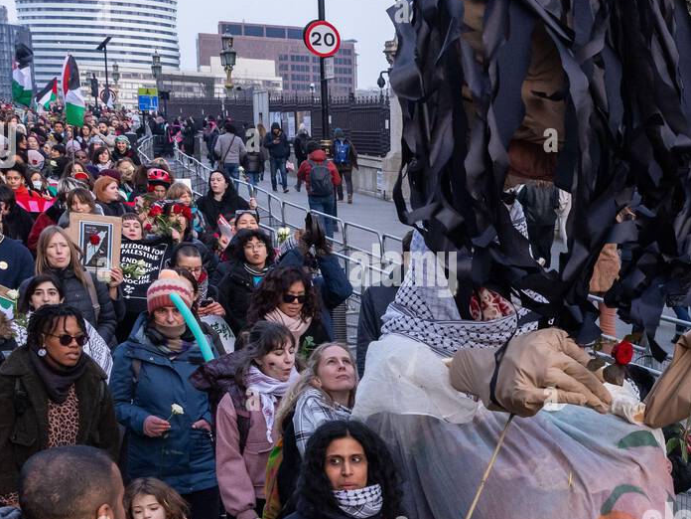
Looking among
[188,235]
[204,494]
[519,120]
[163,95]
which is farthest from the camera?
[163,95]

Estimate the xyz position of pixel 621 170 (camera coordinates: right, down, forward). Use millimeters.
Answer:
(780, -252, 3076)

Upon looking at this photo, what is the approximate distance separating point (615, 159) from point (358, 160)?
2902 centimetres

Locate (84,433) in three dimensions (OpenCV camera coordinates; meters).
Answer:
(-1.27, 0.85, 5.37)

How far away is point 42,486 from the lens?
2.86 meters

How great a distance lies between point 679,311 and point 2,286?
6.04 metres

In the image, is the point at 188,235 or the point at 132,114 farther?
the point at 132,114

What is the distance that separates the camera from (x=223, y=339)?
6.72 meters

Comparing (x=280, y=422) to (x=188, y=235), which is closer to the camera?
(x=280, y=422)

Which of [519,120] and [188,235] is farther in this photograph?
[188,235]

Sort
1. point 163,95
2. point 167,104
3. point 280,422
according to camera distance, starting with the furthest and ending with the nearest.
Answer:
point 167,104 → point 163,95 → point 280,422

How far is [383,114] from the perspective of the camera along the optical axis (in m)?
30.4

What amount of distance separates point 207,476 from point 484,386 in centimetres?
296

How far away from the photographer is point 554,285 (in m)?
3.05

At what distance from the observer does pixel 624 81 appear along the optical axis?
3.12m

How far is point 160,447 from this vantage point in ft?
18.7

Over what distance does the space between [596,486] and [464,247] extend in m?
0.93

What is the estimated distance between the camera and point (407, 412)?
3642mm

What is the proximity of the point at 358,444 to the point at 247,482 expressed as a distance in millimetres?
1778

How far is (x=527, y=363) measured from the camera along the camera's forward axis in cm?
294

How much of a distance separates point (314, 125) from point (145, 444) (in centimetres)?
3762

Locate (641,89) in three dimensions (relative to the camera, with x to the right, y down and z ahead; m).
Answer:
(0.84, -0.48, 3.08)

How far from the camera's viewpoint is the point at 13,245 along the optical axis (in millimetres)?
8482
